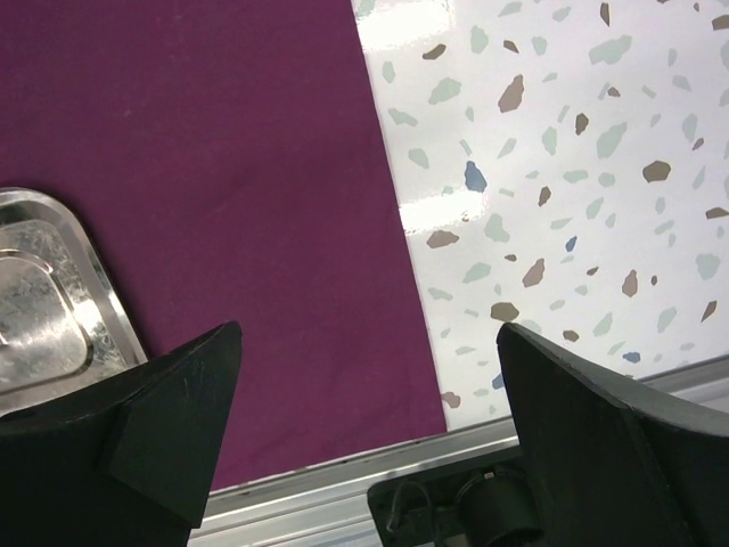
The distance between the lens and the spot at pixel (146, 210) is 0.270 m.
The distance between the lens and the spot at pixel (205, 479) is 0.117 m.
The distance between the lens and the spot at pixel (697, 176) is 0.297 m.
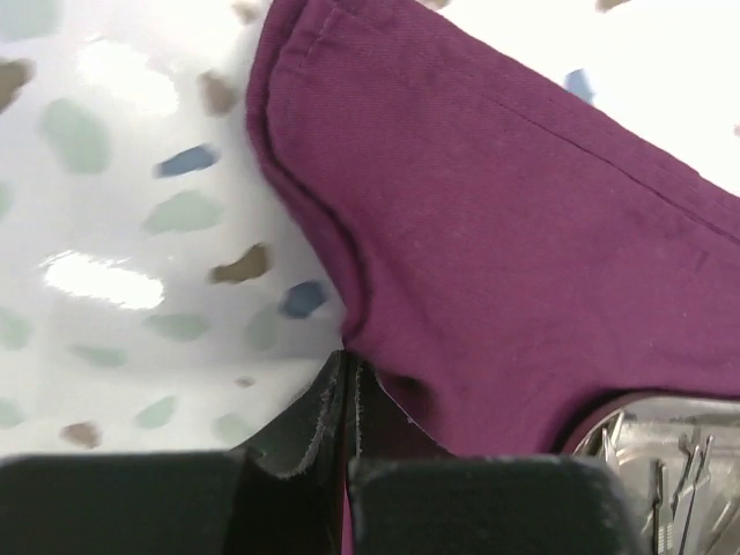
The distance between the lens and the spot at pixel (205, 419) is 0.152 m.
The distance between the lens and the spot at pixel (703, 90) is 0.162 m.
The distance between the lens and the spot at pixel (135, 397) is 0.143 m.
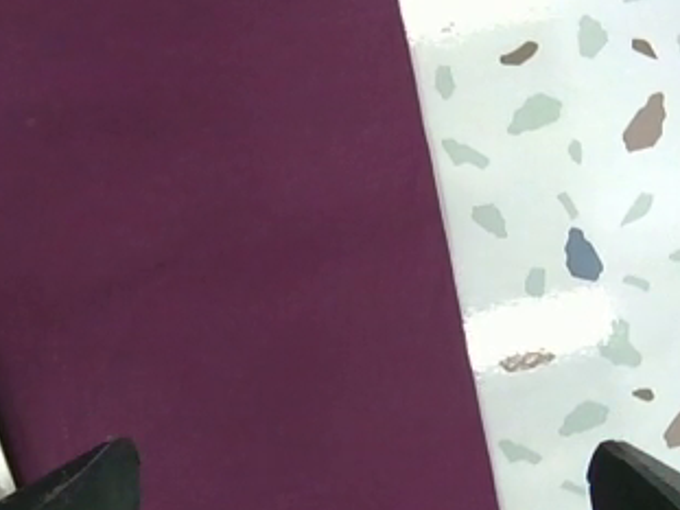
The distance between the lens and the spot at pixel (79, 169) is 0.319 m.
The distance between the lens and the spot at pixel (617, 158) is 0.321 m.
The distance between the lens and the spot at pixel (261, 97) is 0.316 m.
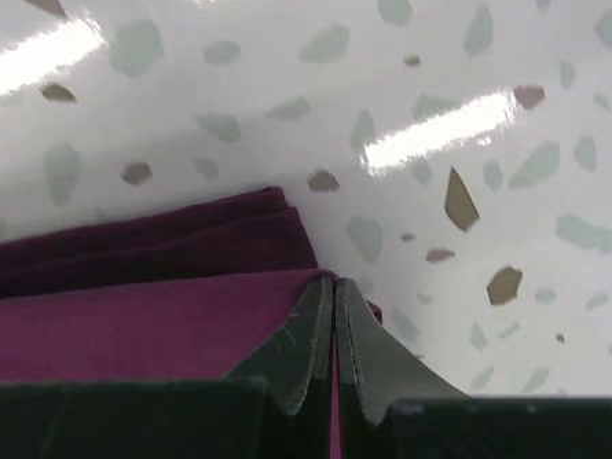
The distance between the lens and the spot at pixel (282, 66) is 0.178 m.
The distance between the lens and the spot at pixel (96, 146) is 0.188 m.
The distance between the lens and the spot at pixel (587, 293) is 0.224 m.
